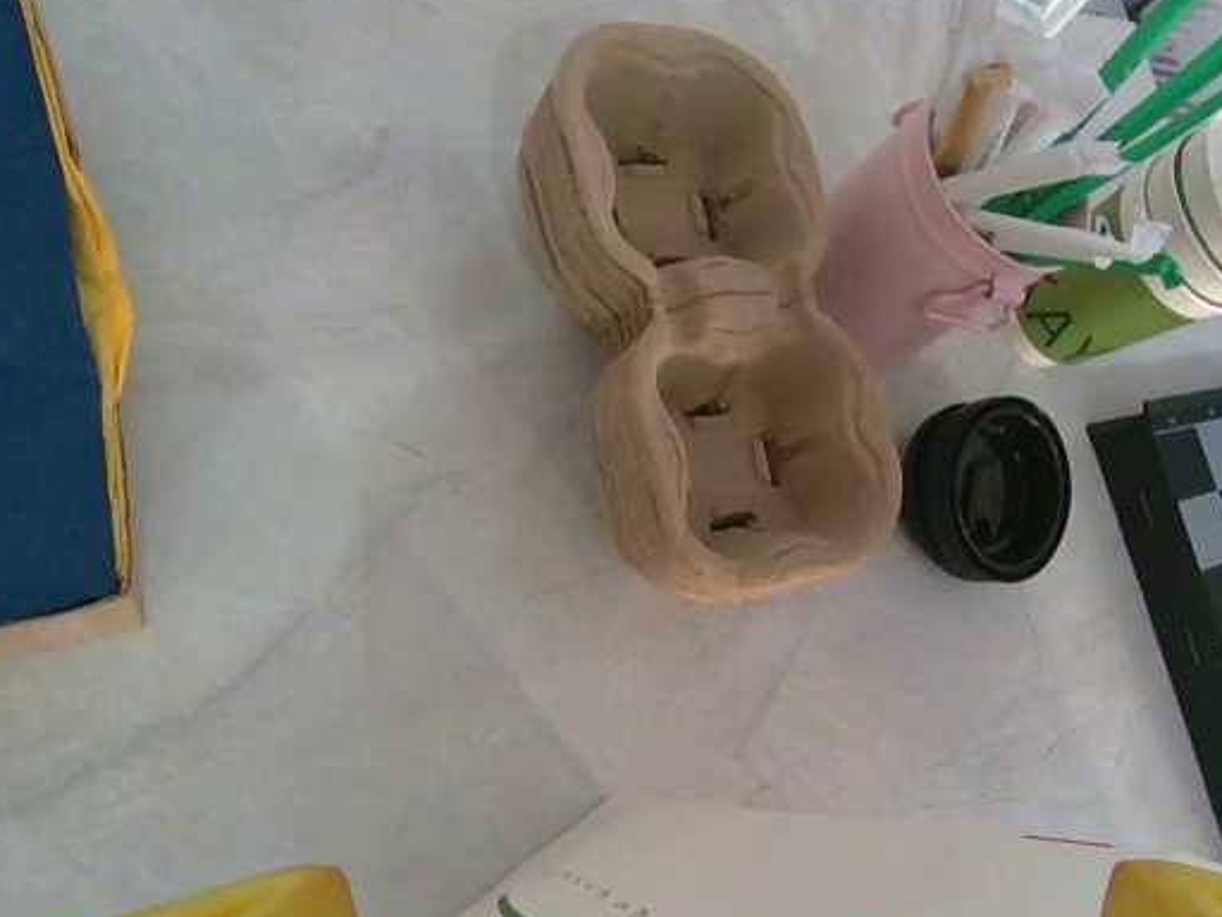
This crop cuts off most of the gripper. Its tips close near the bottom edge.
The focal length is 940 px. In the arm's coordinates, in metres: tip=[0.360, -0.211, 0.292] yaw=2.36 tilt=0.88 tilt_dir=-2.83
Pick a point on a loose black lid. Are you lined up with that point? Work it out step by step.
Loose black lid: pixel (991, 483)
Spot straight below the gripper: (335, 871)
Offset right in the image ~ 0.285 m
Offset up in the image ~ 0.183 m
Image right, in the arm's axes = (cos(yaw), sin(yaw)) = (cos(2.36), sin(2.36)) = (-0.710, 0.704)
Image up, in the arm's axes = (-sin(yaw), cos(yaw)) = (-0.704, -0.710)
Move = offset right * image right + offset up * image up = 0.285 * (-0.710, 0.704) + 0.183 * (-0.704, -0.710) = (-0.331, 0.071) m
Goal = tip + move = (0.360, -0.211) + (-0.331, 0.071) = (0.029, -0.140) m
Length of the move = sqrt((-0.331)**2 + 0.071**2) = 0.339 m
Lined up (within 0.02 m)? 0.339 >= 0.02, so no
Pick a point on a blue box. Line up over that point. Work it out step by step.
Blue box: pixel (32, 318)
Spot straight below the gripper: (335, 871)
Offset right in the image ~ -0.109 m
Offset up in the image ~ 0.160 m
Image right, in the arm's axes = (cos(yaw), sin(yaw)) = (cos(2.36), sin(2.36)) = (-0.710, 0.704)
Image up, in the arm's axes = (-sin(yaw), cos(yaw)) = (-0.704, -0.710)
Move = offset right * image right + offset up * image up = -0.109 * (-0.710, 0.704) + 0.160 * (-0.704, -0.710) = (-0.035, -0.190) m
Goal = tip + move = (0.360, -0.211) + (-0.035, -0.190) = (0.325, -0.401) m
Length of the move = sqrt((-0.035)**2 + (-0.190)**2) = 0.193 m
Lined up to begin with (within 0.02 m)? 0.193 >= 0.02, so no
